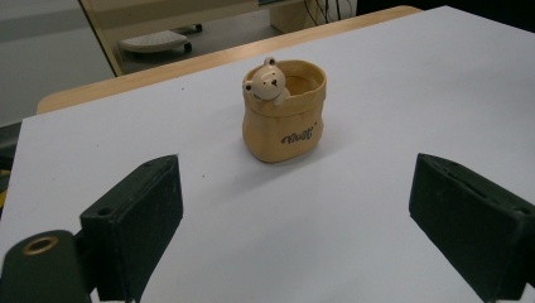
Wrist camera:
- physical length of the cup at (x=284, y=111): 10.2cm
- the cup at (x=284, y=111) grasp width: 7.2cm
